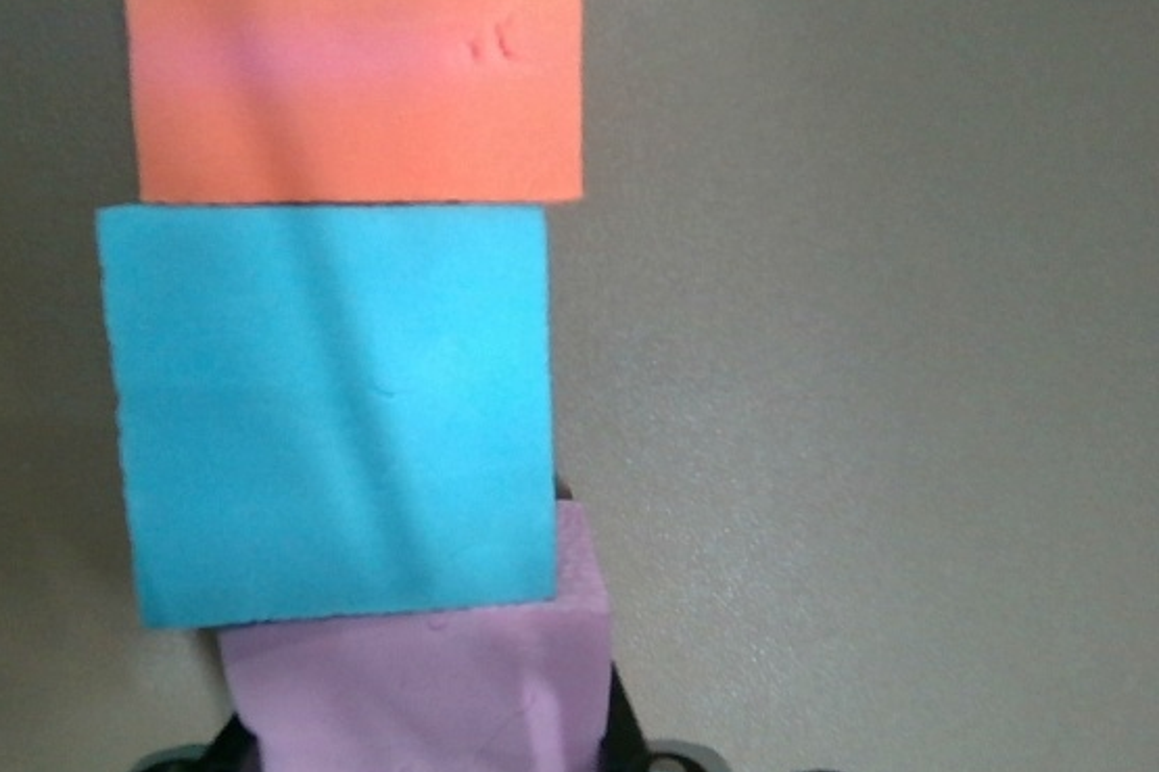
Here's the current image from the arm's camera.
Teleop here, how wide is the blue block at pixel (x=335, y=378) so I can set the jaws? Maybe 59mm.
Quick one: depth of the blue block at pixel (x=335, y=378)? Depth: 112mm.
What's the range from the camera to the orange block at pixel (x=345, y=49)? Approximately 105mm.
